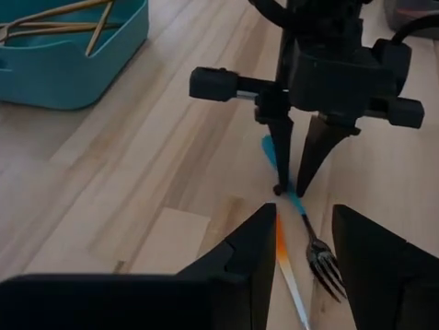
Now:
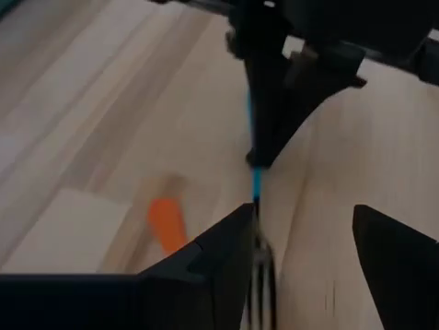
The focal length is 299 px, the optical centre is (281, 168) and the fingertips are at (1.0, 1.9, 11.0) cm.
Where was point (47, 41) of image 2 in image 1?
[138, 106]
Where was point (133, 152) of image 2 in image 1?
[207, 183]
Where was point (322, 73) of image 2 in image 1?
[332, 127]
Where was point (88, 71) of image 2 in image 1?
[168, 127]
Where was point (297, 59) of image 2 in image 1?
[316, 120]
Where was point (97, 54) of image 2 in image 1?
[172, 115]
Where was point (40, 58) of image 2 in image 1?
[136, 118]
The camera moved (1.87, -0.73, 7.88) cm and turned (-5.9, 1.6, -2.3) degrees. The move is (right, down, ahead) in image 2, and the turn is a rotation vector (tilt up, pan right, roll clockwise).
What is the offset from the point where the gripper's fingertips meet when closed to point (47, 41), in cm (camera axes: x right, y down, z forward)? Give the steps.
In image 1: (138, 106)
Lens distortion: small
With the camera's turn undone = (138, 106) rotated by (5.9, -1.6, 2.3) degrees = (127, 66)
Disparity in x = 127 - 47 = 80 px
Pixels from centre = 127 - 281 = -154 px
Depth = (focal length * move right - pixels from centre * move ahead) / disparity = (299 * 1.87 - (-154) * 7.88) / 80 = (559.13 - (-1213.52)) / 80 = 1772.65 / 80 = 22.2 cm
Right of the camera: about -17.7 cm
Down from the camera: about -9.5 cm
From the fingertips = (right, down, depth) - fingertips = (-17.7, -9.5, 22.2) - (1.0, 1.9, 11.0) = (-18.7, -11.4, 11.2) cm
Would closing now pinch that exact spot? no
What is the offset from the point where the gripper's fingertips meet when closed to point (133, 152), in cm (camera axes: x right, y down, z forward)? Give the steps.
In image 1: (207, 183)
Lens distortion: small
With the camera's turn undone = (207, 183) rotated by (5.9, -1.6, 2.3) degrees = (198, 149)
Disparity in x = 198 - 133 = 65 px
Pixels from centre = 198 - 281 = -83 px
Depth = (focal length * move right - pixels from centre * move ahead) / disparity = (299 * 1.87 - (-83) * 7.88) / 65 = (559.13 - (-654.04)) / 65 = 1213.17 / 65 = 18.7 cm
Right of the camera = (x - centre x) * depth / focal length = (133 - 281) * 18.7 / 299 = -9.3 cm
Down from the camera = (y - centre y) * depth / focal length = (152 - 168) * 18.7 / 299 = -1.0 cm
From the fingertips = (right, down, depth) - fingertips = (-9.3, -1.0, 18.7) - (1.0, 1.9, 11.0) = (-10.3, -2.9, 7.7) cm
Would closing now pinch that exact spot? no
